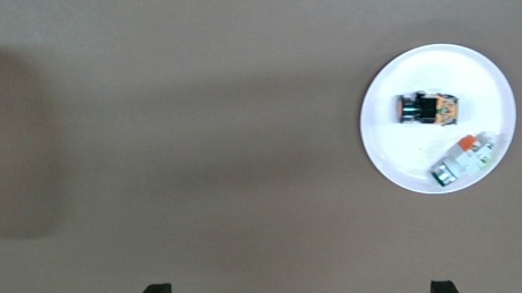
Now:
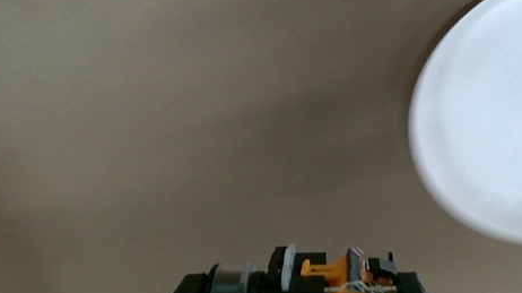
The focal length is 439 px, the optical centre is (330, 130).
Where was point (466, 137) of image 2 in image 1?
[387, 124]
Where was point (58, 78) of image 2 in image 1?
[150, 38]
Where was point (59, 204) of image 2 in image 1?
[106, 124]
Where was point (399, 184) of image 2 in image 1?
[344, 148]
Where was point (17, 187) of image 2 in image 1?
[78, 105]
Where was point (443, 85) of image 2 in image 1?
[381, 91]
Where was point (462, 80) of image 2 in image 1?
[391, 91]
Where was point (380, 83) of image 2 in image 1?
[348, 84]
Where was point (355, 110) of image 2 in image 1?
[330, 97]
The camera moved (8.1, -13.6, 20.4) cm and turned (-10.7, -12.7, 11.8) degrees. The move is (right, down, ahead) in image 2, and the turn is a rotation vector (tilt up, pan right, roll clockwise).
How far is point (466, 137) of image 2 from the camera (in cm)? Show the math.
In image 1: (387, 124)
Lens distortion: small
With the camera's turn undone = (387, 124) rotated by (10.7, 12.7, -11.8) degrees = (481, 15)
Shift in y = 15 - 137 = -122 px
Pixels from centre = 15 - 130 = -115 px
Depth = (focal length * move down - pixels from centre * move ahead) / shift = (439 * (-13.6) - (-115) * 20.4) / (-122) = (-5970.4 - (-2346)) / (-122) = -3624.4 / (-122) = 29.7 cm
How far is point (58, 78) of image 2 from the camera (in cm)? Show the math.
In image 1: (150, 38)
Lens distortion: small
With the camera's turn undone = (150, 38) rotated by (10.7, 12.7, -11.8) degrees = (227, -13)
Shift in x = 227 - 58 = 169 px
Pixels from centre = 227 - 330 = -103 px
Depth = (focal length * move right - pixels from centre * move ahead) / shift = (439 * 8.1 - (-103) * 20.4) / 169 = (3555.9 - (-2101.2)) / 169 = 5657.1 / 169 = 33.5 cm
